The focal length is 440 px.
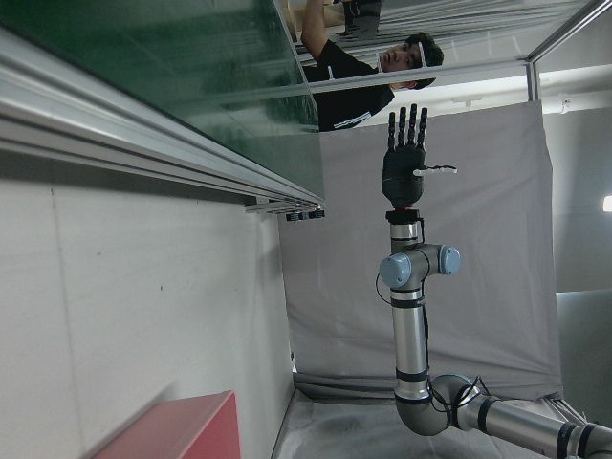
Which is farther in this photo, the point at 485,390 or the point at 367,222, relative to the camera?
the point at 367,222

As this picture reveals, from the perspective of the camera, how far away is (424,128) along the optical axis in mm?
1197

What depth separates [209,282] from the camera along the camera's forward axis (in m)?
0.840

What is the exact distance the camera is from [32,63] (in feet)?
0.433

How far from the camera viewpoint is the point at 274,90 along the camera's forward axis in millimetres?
573

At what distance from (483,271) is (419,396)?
23.90 inches

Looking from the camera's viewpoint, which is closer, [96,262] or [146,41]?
[146,41]

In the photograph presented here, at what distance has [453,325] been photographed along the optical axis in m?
1.520

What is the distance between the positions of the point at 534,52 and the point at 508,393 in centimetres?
113.9

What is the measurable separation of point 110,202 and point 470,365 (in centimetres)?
136.4

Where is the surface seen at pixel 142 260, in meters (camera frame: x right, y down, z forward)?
(-0.220, 0.042, 0.587)

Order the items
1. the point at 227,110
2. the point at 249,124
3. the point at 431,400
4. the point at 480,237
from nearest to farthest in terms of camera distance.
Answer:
the point at 227,110
the point at 249,124
the point at 431,400
the point at 480,237

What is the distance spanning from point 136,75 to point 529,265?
1.560m

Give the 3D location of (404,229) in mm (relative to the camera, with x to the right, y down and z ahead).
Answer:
(248, 0, 1133)

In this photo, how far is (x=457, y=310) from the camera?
4.982 feet

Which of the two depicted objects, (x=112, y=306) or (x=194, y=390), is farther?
(x=194, y=390)

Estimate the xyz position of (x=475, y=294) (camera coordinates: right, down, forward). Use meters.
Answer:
(0.577, 0.223, 1.513)

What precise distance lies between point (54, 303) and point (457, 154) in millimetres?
1376

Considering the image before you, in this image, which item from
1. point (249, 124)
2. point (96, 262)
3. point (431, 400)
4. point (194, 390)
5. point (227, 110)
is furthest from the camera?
point (431, 400)

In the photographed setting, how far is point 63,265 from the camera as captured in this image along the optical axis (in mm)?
433

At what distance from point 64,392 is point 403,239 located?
869mm

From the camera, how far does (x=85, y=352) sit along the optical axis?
454 mm

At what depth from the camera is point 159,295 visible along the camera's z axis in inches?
24.76
